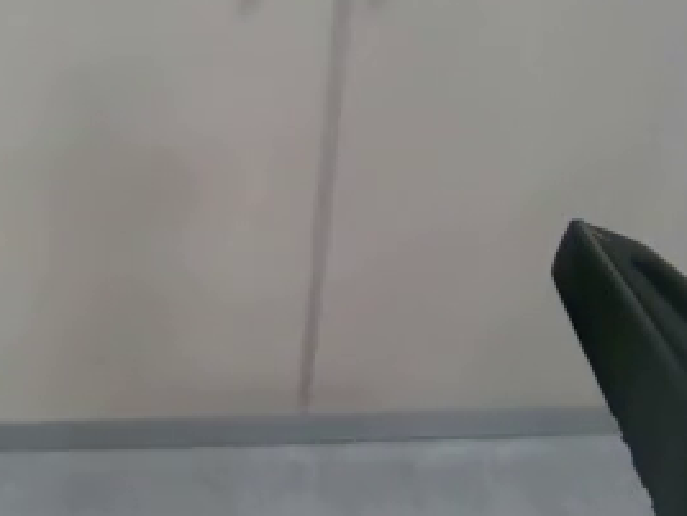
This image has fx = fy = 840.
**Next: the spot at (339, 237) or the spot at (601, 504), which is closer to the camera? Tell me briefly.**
The spot at (339, 237) is the nearer one.

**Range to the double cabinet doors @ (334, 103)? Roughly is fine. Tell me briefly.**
About 57 centimetres.

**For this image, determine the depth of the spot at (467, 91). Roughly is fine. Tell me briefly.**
About 58 centimetres.

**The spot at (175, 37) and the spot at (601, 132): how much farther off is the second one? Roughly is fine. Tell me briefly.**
Estimated 10 centimetres.

